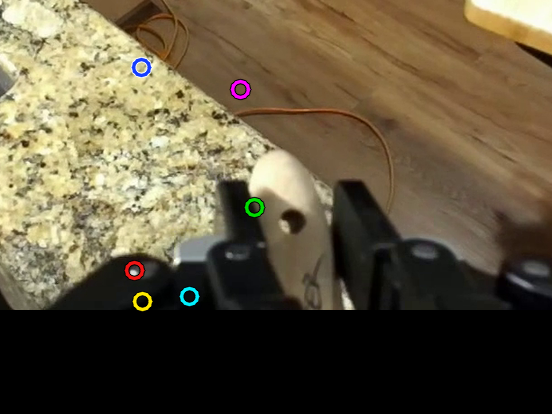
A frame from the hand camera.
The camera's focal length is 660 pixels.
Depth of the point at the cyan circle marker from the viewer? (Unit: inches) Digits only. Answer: 4.8
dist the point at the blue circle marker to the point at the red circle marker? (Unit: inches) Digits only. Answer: 16.3
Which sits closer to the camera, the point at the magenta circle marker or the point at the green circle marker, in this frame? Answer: point at the green circle marker
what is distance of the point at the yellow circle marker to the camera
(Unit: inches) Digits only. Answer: 4.4
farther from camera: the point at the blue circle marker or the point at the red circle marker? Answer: point at the blue circle marker
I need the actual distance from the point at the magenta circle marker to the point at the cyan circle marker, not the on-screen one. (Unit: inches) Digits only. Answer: 59.4
